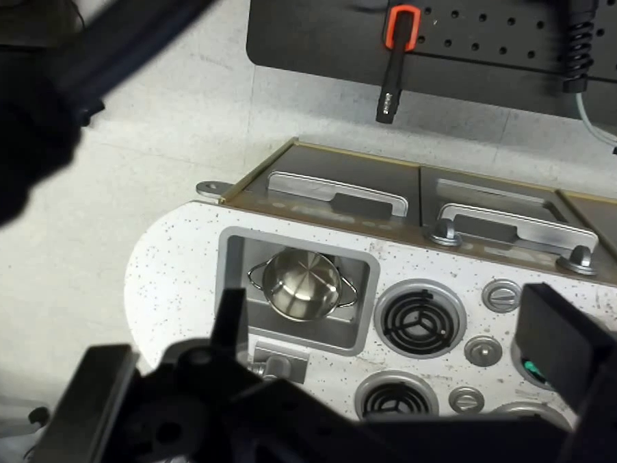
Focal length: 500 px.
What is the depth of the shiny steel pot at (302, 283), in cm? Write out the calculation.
True size: about 13.3 cm
Edge pixels: (277, 253), (326, 316)
Size in pixels = sqrt((326 - 277)^2 + (316 - 253)^2) = 80 px
Distance = focal length * true size / size in pixels = 500 * 13.3 / 80 = 83.1 cm
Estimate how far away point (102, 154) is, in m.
1.367
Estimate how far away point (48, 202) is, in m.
1.475
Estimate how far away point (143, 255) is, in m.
0.850
